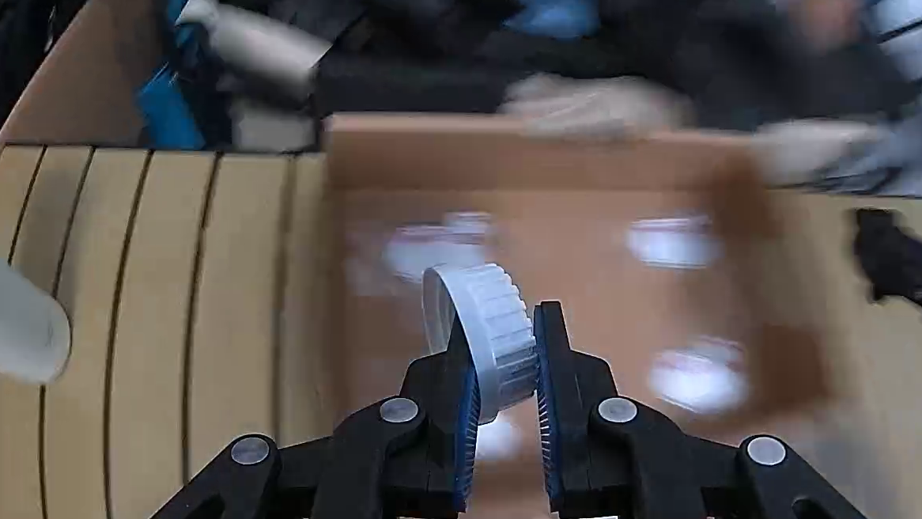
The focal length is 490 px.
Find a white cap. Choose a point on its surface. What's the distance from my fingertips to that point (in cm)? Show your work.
Where the fingertips would meet: at (505, 320), depth ~ 13.1 cm
White cap: at (481, 297), depth ~ 10.8 cm
Ahead = object depth - fingertip depth = 10.8 - 13.1 = -2.3 cm
Right of the fingertips ~ -0.5 cm
Down from the fingertips ~ -1.1 cm
Total distance = sqrt(ahead**2 + right**2 + down**2) = sqrt((-2.3)**2 + (-0.5)**2 + (-1.1)**2) = 2.6 cm
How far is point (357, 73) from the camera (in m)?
0.360
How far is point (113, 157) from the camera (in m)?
0.269
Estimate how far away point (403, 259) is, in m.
0.288
